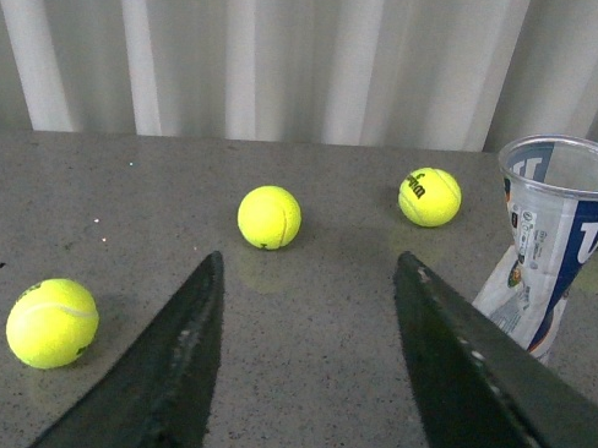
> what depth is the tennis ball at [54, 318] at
36.6 cm
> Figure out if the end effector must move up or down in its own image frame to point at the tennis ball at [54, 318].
down
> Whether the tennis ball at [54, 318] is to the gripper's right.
nope
